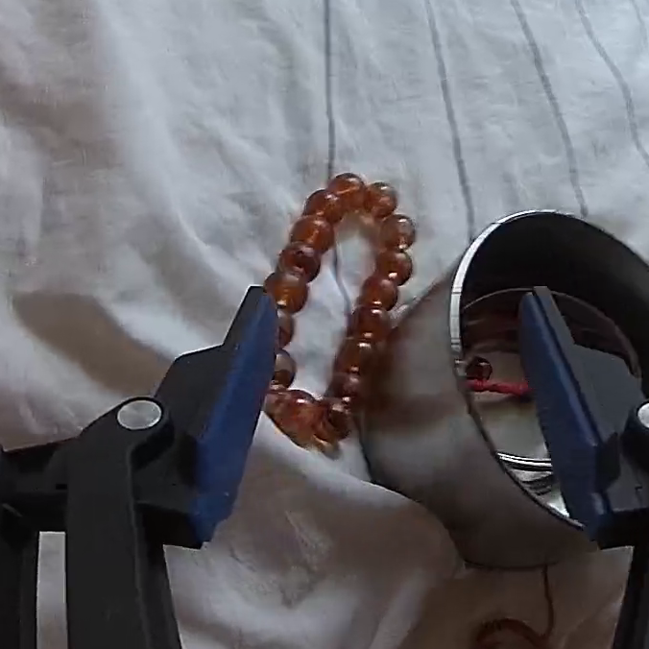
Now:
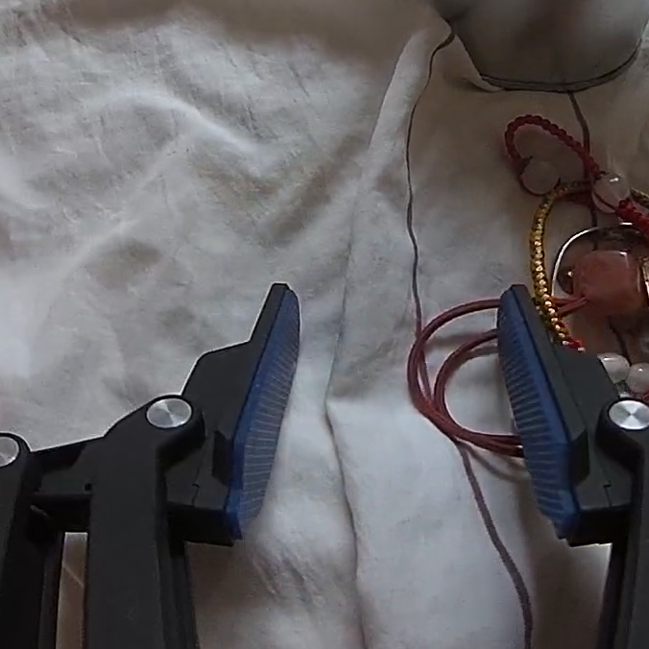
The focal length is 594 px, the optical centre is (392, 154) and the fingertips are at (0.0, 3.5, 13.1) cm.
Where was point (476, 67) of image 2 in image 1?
[462, 557]
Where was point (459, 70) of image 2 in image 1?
[447, 571]
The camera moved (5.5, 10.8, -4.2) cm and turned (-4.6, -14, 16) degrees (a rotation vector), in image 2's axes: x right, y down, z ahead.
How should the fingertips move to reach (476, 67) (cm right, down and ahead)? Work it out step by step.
In image 1: (462, 557)
Lens distortion: too large to triangulate
Depth ≈ 17.0 cm
Right of the camera = (x − centre x) × depth ÷ focal length = (476 − 392) × 17.0 ÷ 594 = 2.4 cm
Down from the camera = (y − centre y) × depth ÷ focal length = (67 − 154) × 17.0 ÷ 594 = -2.5 cm
Offset = (right, down, depth) − fingertips = (2.4, -2.5, 17.0) − (0.0, 3.5, 13.1) = (2.4, -6.0, 3.9) cm
Between the fingers? no
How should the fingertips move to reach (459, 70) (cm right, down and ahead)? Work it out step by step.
In image 1: (447, 571)
Lens distortion: too large to triangulate
Depth ≈ 16.3 cm
Right of the camera = (x − centre x) × depth ÷ focal length = (459 − 392) × 16.3 ÷ 594 = 1.8 cm
Down from the camera = (y − centre y) × depth ÷ focal length = (70 − 154) × 16.3 ÷ 594 = -2.3 cm
Offset = (right, down, depth) − fingertips = (1.8, -2.3, 16.3) − (0.0, 3.5, 13.1) = (1.8, -5.8, 3.2) cm
Between the fingers? no
